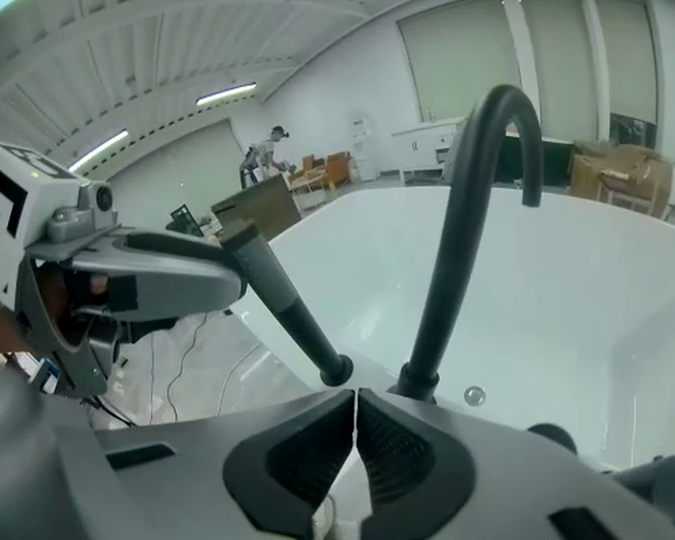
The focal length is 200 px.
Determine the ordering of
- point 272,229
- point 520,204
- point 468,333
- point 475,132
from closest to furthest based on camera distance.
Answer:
point 475,132 < point 520,204 < point 468,333 < point 272,229

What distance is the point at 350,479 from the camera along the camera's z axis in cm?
50.4

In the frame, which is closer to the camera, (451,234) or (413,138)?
(451,234)

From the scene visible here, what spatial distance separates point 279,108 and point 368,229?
558.3 cm

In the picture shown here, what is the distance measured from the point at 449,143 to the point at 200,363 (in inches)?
139.31

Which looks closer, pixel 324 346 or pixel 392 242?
pixel 324 346

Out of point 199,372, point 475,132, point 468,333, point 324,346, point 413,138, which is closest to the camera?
point 475,132

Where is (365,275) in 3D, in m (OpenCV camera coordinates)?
(0.128, 0.024, 0.940)

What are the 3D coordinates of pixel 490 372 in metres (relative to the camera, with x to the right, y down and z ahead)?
(0.507, 0.335, 0.525)

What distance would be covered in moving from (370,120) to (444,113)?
133.2 centimetres

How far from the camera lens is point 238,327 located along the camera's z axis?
141.7 centimetres

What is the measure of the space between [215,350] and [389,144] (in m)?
3.94

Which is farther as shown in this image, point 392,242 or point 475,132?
point 392,242

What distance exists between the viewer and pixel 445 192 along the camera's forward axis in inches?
25.97

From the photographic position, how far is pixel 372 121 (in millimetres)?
3332

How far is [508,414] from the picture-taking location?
0.40 m

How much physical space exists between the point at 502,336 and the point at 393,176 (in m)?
3.69

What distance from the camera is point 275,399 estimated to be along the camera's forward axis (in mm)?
843

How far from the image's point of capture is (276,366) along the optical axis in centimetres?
99.6

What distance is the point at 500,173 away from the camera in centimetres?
191.9

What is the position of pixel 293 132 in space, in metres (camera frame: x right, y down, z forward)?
(-1.169, -3.482, 4.783)

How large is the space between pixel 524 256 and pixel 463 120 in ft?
9.25

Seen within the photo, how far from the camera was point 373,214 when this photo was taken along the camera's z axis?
0.92 metres
